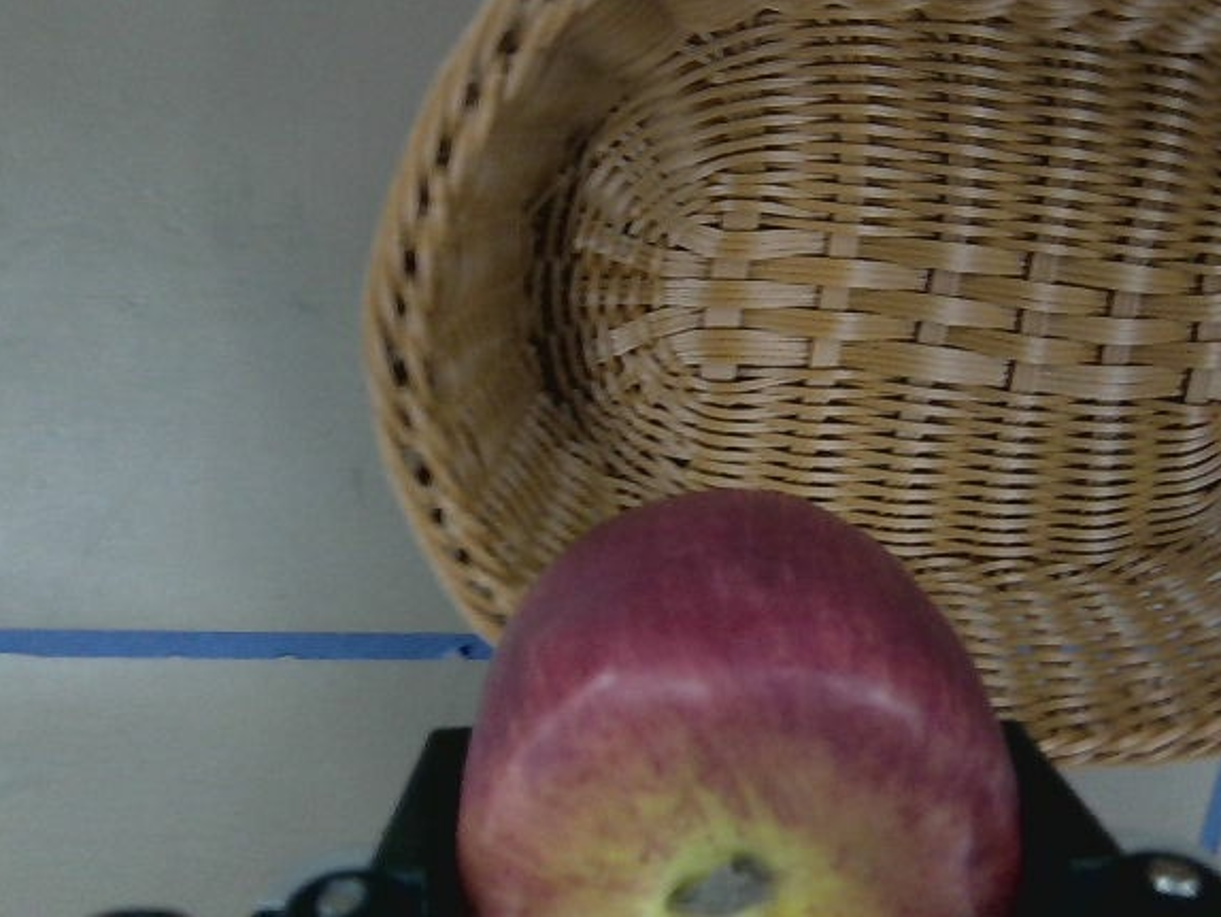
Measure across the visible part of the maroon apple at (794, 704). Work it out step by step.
Physical size ≈ 6.5 cm
Edge pixels: (481, 704), (988, 704)
Apparent size = 988 − 481 = 507 px
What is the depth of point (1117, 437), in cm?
32.6
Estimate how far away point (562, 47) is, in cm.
22.8
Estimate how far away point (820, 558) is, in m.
0.13
